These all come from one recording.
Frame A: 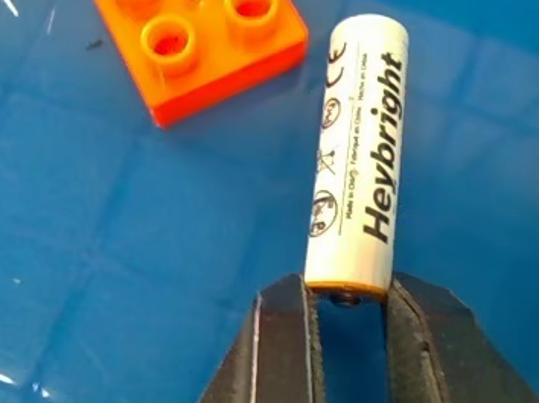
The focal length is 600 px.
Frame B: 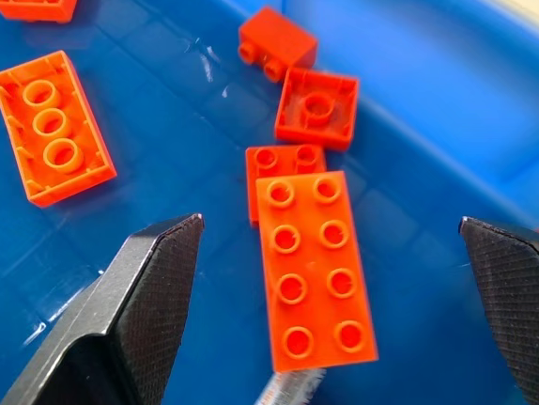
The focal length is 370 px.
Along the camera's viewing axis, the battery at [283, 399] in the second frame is 11.7 centimetres out.
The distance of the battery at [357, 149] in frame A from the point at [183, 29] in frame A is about 4.0 centimetres.
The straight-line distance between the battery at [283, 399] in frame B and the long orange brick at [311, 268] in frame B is 4.2 centimetres.
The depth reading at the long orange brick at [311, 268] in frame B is 11.8 centimetres.
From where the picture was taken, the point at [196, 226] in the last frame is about 9.9 centimetres away.
